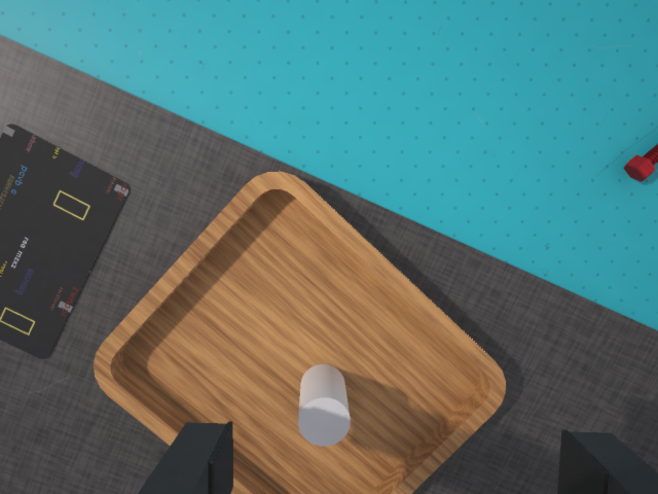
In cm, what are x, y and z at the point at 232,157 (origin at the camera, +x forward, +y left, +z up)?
(18.9, 4.0, 3.7)

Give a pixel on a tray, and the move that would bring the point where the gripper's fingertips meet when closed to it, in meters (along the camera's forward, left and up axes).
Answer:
[289,326], offset (0.056, 0.037, 0.031)

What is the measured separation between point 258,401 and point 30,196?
0.129 meters

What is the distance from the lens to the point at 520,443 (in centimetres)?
21.2

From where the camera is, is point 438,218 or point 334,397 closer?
point 334,397

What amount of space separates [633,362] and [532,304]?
0.184 ft

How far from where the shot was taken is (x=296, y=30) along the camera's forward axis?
0.185 meters

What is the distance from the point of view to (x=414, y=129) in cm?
19.2

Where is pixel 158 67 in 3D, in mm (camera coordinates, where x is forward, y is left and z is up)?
(186, 69, 73)

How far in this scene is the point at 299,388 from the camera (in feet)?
0.662

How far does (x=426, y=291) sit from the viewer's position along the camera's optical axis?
0.657 ft

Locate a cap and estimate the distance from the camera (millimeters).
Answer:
(323,406), 170 millimeters

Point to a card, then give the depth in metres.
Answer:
(47, 235), 0.191 metres

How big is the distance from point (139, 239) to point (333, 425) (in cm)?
11.0

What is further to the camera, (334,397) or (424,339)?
(424,339)

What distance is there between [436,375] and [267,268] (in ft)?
0.289

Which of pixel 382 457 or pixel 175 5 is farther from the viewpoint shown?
pixel 382 457

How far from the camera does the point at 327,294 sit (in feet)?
0.643

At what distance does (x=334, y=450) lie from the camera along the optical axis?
0.207 meters

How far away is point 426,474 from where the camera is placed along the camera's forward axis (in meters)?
0.196
